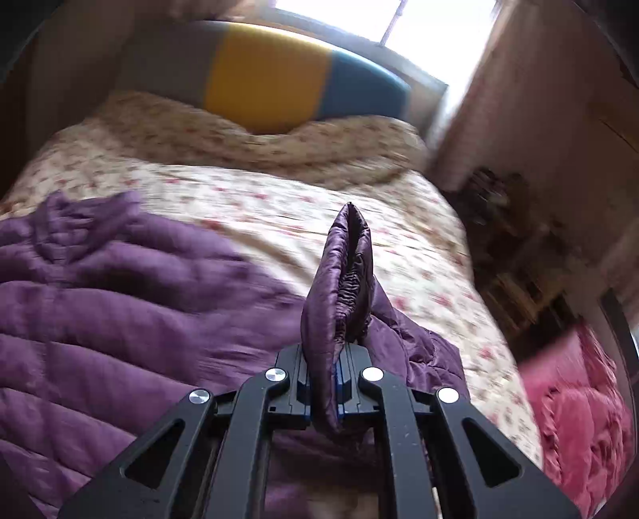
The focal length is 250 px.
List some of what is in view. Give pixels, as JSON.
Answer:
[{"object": "pink blanket", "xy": [579, 419]}]

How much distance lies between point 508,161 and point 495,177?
209mm

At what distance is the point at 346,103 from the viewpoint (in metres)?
0.760

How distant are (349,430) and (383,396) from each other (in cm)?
1.9

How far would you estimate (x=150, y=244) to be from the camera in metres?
0.204

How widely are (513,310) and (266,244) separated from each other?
1.416 metres

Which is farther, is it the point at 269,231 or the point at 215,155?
the point at 215,155

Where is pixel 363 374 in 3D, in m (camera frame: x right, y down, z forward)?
(0.016, 0.037, 0.077)

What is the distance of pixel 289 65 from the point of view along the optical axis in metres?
0.613

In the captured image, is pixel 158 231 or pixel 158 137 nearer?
pixel 158 231

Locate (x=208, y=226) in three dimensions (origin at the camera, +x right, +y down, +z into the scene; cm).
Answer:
(-13.9, -5.1, 29.1)

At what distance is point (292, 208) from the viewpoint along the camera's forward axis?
19.41 inches

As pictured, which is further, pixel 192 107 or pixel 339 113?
pixel 339 113

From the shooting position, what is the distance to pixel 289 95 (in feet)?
2.225

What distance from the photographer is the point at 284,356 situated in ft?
0.308

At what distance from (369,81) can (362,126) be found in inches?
7.91

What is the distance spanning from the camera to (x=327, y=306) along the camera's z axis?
101mm

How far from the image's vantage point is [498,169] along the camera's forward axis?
1.381m
